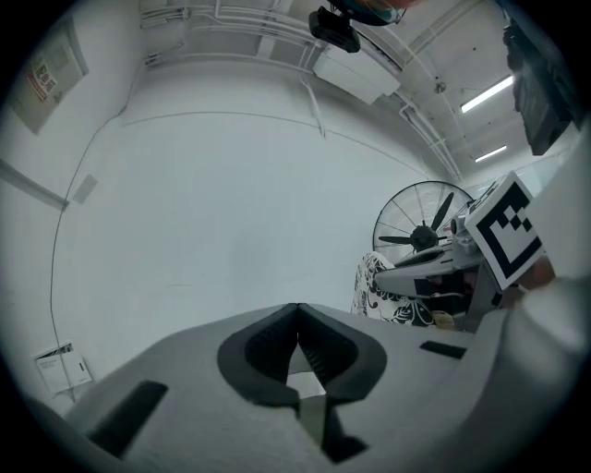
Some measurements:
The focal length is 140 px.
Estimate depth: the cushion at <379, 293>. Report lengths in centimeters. I'd say 17.3 cm.
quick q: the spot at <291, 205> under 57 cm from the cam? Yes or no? no
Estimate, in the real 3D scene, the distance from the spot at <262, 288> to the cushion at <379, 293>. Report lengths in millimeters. Around 602 mm, point to point.
